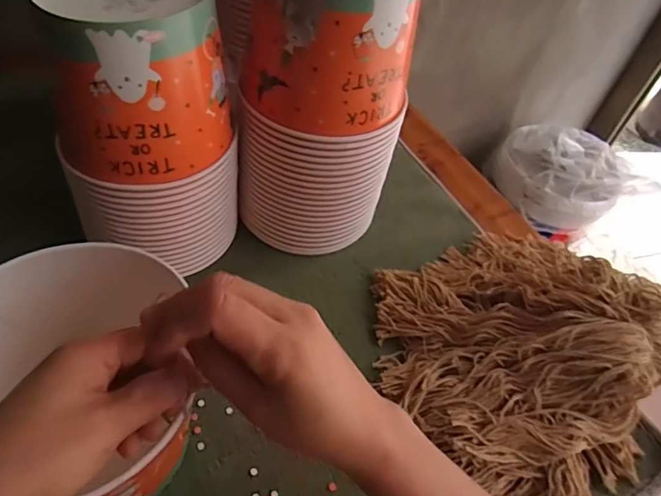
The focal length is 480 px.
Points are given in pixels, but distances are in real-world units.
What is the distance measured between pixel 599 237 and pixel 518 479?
1.449 metres

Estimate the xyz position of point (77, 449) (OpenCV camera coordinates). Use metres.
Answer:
(-0.108, 0.085, 0.200)

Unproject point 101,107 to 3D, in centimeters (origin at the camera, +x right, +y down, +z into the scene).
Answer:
(-16.8, -10.3, 32.8)

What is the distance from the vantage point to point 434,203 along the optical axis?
0.599 metres

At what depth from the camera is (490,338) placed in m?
0.441

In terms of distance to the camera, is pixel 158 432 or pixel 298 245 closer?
pixel 158 432

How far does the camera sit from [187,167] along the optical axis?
1.274 ft

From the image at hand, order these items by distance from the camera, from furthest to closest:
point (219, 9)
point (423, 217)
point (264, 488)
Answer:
point (423, 217), point (219, 9), point (264, 488)

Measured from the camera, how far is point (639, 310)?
1.401 ft

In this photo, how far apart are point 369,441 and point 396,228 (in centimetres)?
33.2

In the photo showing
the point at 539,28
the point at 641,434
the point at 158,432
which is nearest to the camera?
the point at 158,432

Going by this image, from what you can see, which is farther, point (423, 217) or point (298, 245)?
point (423, 217)

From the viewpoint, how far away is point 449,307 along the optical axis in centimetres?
47.8

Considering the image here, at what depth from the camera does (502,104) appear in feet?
4.394

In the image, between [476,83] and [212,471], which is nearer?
[212,471]

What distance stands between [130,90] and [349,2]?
0.555 ft

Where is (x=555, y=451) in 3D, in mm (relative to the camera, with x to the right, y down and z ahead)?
(166, 151, 394)

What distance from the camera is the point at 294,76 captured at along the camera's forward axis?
0.375m

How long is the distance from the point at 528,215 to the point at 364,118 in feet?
3.143

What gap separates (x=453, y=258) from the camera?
0.540 meters

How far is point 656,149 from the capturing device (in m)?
2.482

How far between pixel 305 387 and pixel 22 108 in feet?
1.815
